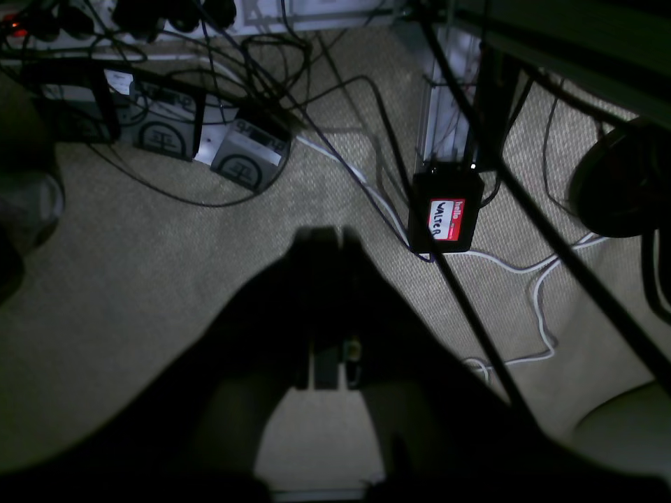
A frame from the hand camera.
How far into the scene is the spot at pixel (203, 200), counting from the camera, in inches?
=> Depth: 25.0 inches.
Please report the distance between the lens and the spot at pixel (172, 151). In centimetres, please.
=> Close to 55.4 centimetres.
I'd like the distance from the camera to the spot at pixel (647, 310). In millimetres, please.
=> That's 801 millimetres.
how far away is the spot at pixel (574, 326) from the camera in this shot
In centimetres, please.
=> Somewhere near 82.0 centimetres.
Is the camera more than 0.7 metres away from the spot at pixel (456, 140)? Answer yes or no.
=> No.
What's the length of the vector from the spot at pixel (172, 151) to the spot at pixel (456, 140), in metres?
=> Looks like 0.407 metres.
